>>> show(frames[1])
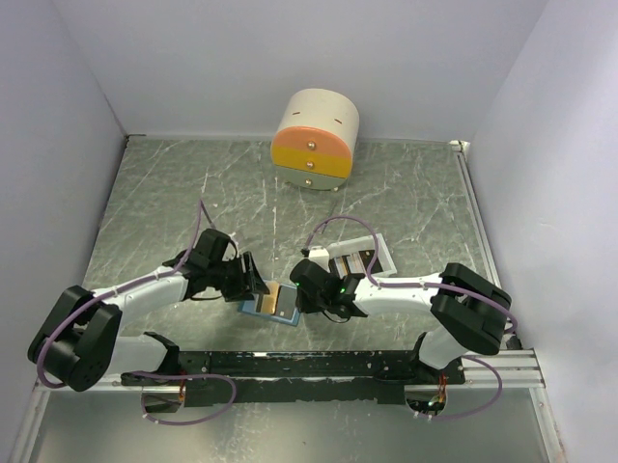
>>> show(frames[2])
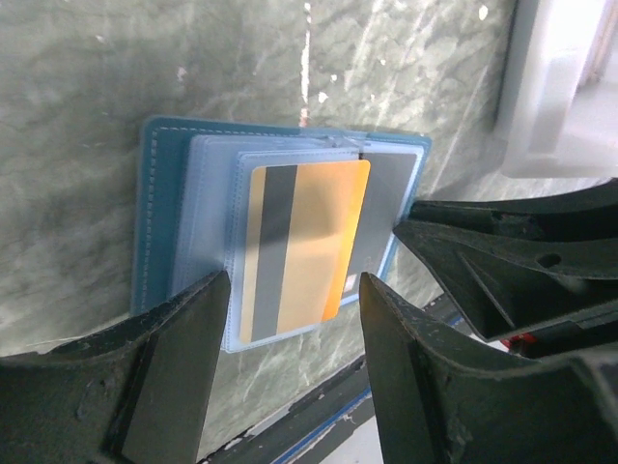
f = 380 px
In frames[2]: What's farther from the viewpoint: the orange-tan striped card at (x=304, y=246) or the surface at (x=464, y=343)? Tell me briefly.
I'd go with the orange-tan striped card at (x=304, y=246).
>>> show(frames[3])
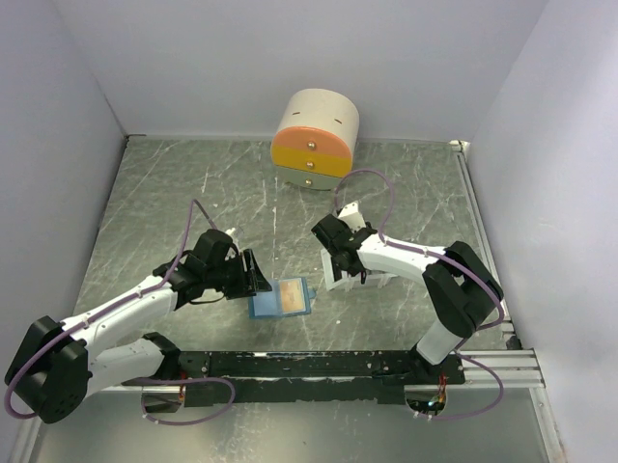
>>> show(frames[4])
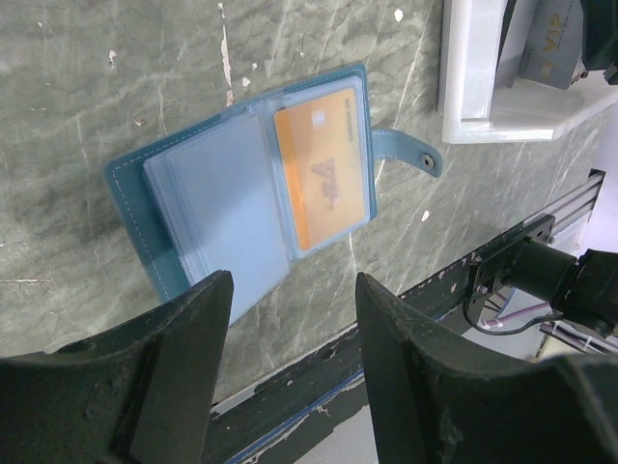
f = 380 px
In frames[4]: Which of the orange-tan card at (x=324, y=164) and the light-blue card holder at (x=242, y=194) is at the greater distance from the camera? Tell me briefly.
That would be the orange-tan card.
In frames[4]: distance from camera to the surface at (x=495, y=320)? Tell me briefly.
Close to 523mm.
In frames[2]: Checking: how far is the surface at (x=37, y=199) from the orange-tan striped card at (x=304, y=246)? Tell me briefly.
Around 99mm.
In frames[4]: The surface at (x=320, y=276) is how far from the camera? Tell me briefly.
268mm or so.
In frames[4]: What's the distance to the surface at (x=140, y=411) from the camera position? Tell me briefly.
It's 71mm away.
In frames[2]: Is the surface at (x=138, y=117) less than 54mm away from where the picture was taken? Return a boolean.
False
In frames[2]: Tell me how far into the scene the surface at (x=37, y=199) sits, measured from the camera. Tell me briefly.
The camera is 104mm from the surface at (x=37, y=199).
